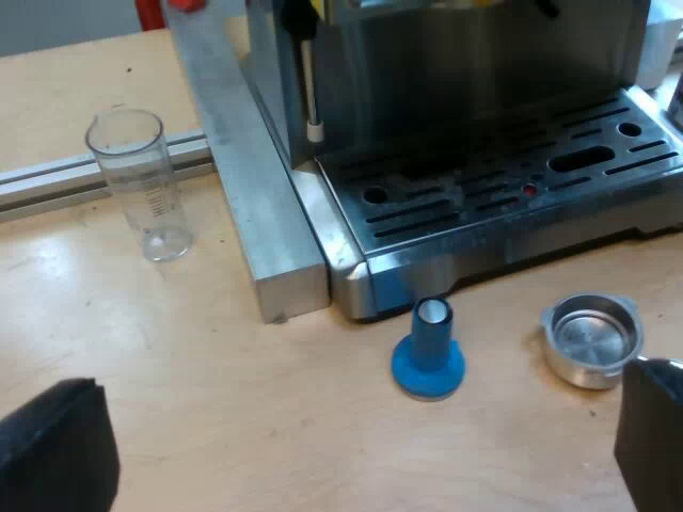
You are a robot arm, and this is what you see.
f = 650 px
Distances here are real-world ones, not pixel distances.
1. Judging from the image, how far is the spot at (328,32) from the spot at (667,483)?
39.9 cm
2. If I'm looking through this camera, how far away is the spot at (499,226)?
46.5 cm
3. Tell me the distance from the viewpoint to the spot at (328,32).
44.4 cm
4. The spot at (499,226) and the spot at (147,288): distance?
27.2 cm
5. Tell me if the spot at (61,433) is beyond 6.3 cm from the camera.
Yes
